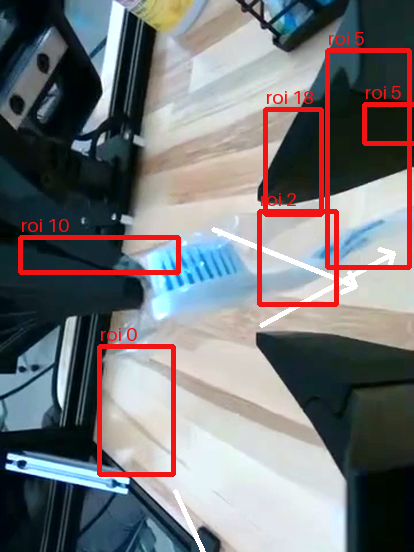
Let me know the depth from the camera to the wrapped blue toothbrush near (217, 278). 9.0 cm
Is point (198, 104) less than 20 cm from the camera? no
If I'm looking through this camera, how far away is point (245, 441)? 29.9 cm
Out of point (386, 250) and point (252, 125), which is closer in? point (386, 250)
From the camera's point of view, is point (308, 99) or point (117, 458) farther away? point (117, 458)
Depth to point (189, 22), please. 46.0 cm
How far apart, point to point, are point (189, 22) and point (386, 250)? 38.4 cm
